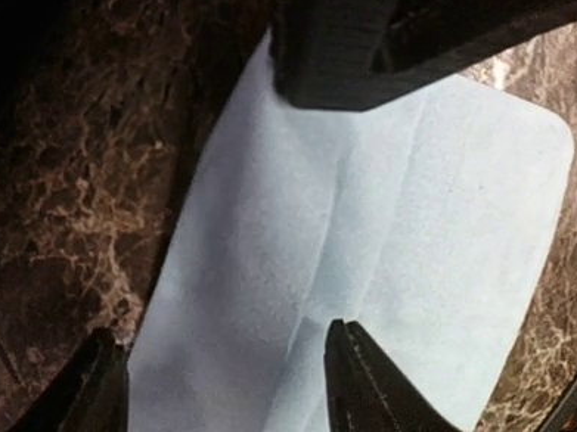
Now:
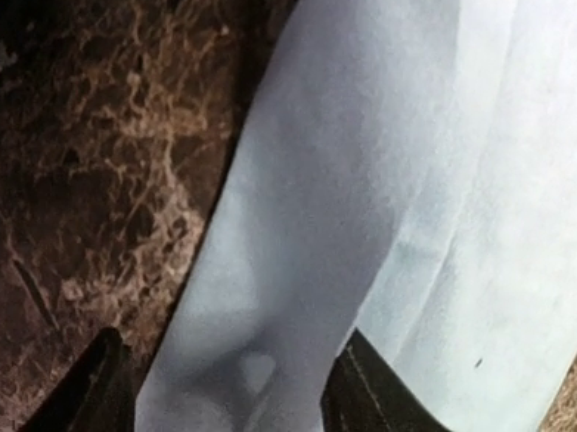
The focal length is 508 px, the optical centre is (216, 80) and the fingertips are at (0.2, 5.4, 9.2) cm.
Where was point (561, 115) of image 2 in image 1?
[461, 210]
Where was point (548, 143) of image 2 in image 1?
[447, 235]
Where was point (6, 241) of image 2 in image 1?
out of view
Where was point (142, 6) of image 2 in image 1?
[88, 122]
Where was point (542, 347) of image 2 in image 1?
[448, 405]
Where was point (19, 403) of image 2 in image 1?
out of view
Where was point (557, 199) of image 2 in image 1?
[456, 282]
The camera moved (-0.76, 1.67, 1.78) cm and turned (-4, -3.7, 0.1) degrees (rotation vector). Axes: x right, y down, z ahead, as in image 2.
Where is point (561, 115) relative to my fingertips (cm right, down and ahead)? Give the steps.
Match in image 1: (461, 210)
Lens distortion: too large to triangulate
Depth by eye ≈ 9.4 cm
Right of the camera ≈ 7.6 cm
Down from the camera ≈ 0.8 cm
Offset = (right, down, depth) − fingertips = (7.6, 0.8, 9.4) − (0.2, 5.4, 9.2) = (7.4, -4.6, 0.2) cm
Would closing now pinch that exact spot? no
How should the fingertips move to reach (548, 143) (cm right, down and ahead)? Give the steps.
Match in image 1: (447, 235)
Lens distortion: too large to triangulate
Depth by eye ≈ 9.4 cm
Right of the camera ≈ 7.3 cm
Down from the camera ≈ 1.4 cm
Offset = (right, down, depth) − fingertips = (7.3, 1.4, 9.4) − (0.2, 5.4, 9.2) = (7.1, -4.0, 0.2) cm
Would closing now pinch that exact spot? no
